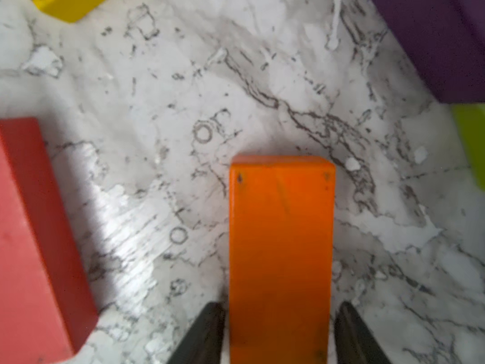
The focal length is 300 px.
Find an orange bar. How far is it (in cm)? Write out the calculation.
Position in the image: (280, 258)
Edges: (229, 292), (330, 294)
Size in pixels = sqrt((330 - 229)**2 + (294 - 292)**2) = 101 px
Physical size ~ 2.8 cm
Depth = focal length * physical size / size in pixels = 300 * 2.8 / 101 = 8.3 cm
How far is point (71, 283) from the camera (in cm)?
8.5
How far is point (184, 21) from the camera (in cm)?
8.6
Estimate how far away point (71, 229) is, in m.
0.090
